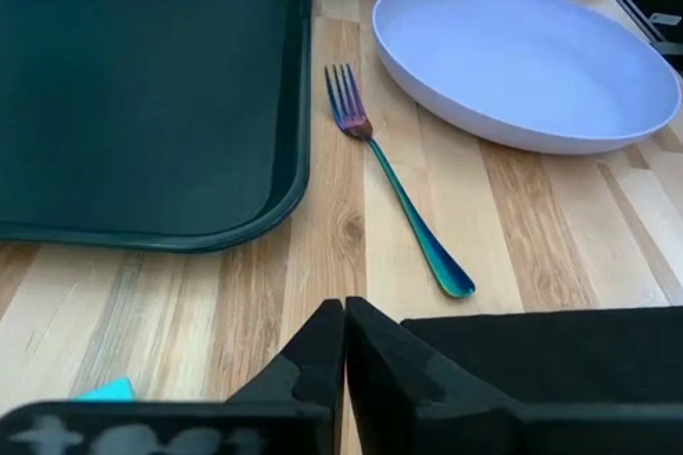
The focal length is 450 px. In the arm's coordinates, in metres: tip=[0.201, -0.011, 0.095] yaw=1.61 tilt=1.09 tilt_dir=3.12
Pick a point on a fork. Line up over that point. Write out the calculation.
Fork: pixel (349, 111)
Spot straight below the gripper: (301, 453)
Gap right in the picture ≈ 0.029 m
Gap up in the picture ≈ 0.234 m
Picture right, in the arm's axes = (cos(yaw), sin(yaw)) = (cos(1.61), sin(1.61)) = (-0.039, 0.999)
Picture up, in the arm's axes = (-sin(yaw), cos(yaw)) = (-0.999, -0.039)
Move = gap right × picture right + gap up × picture up = 0.029 × (-0.039, 0.999) + 0.234 × (-0.999, -0.039) = (-0.235, 0.020) m
Goal = tip + move = (0.201, -0.011) + (-0.235, 0.020) = (-0.034, 0.009) m
Distance to move = √((-0.235)² + 0.020²) = 0.236 m
Lined up already (within 0.02 m)? 0.236 ≥ 0.02, so no
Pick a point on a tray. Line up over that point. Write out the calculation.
Tray: pixel (89, 110)
Spot straight below the gripper: (301, 453)
Gap right in the picture ≈ -0.149 m
Gap up in the picture ≈ 0.209 m
Picture right, in the arm's axes = (cos(yaw), sin(yaw)) = (cos(1.61), sin(1.61)) = (-0.039, 0.999)
Picture up, in the arm's axes = (-sin(yaw), cos(yaw)) = (-0.999, -0.039)
Move = gap right × picture right + gap up × picture up = -0.149 × (-0.039, 0.999) + 0.209 × (-0.999, -0.039) = (-0.203, -0.157) m
Goal = tip + move = (0.201, -0.011) + (-0.203, -0.157) = (-0.002, -0.168) m
Distance to move = √((-0.203)² + (-0.157)²) = 0.257 m
Lined up already (within 0.02 m)? 0.257 ≥ 0.02, so no
